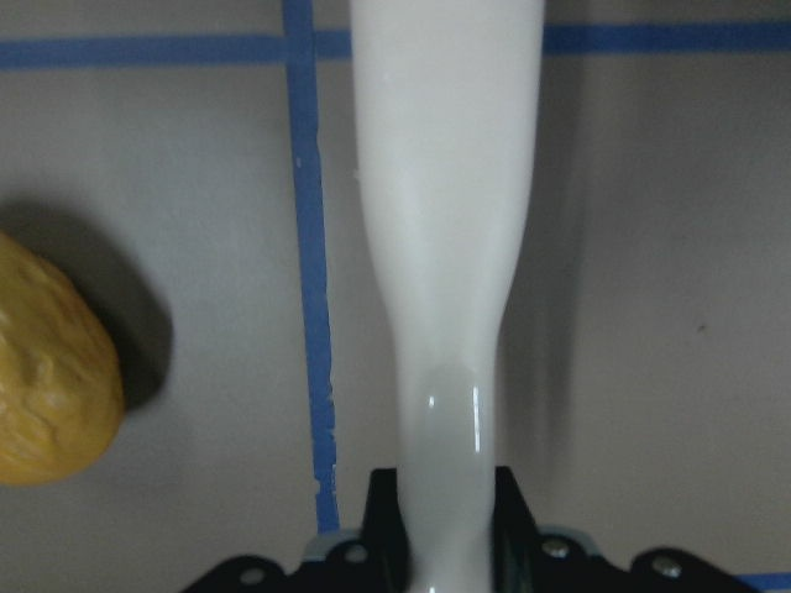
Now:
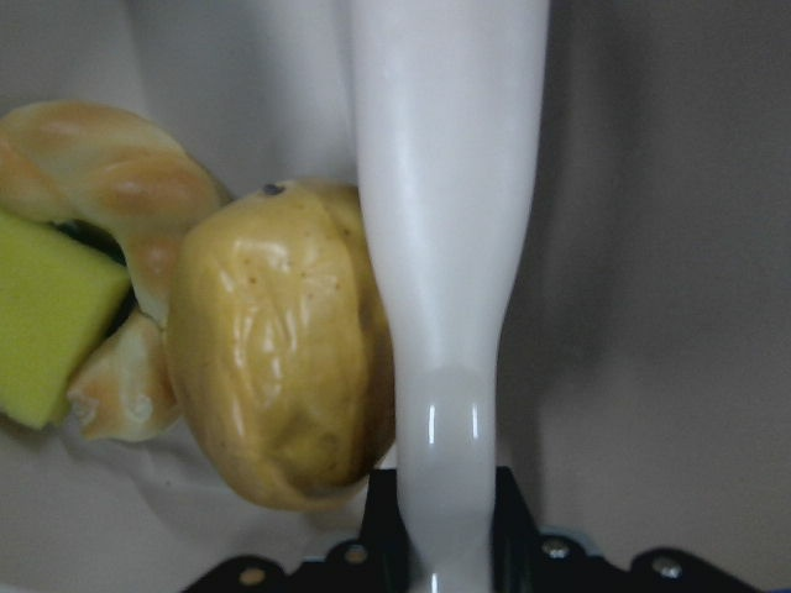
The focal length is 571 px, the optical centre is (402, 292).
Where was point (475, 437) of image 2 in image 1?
moved
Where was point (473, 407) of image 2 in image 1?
moved
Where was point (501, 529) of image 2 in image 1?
on the gripper
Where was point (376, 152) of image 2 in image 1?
moved
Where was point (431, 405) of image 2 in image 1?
moved
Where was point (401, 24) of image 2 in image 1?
moved
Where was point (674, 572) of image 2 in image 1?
on the gripper
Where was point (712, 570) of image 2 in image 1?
on the gripper
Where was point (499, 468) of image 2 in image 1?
on the gripper
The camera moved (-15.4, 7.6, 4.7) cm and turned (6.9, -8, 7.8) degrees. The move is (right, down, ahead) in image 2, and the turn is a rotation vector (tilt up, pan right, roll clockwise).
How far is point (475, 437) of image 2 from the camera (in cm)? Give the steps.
In image 1: it moved, so can't triangulate
Depth ≈ 12.7 cm
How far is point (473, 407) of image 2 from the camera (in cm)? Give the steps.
In image 1: it moved, so can't triangulate
Depth ≈ 12.7 cm
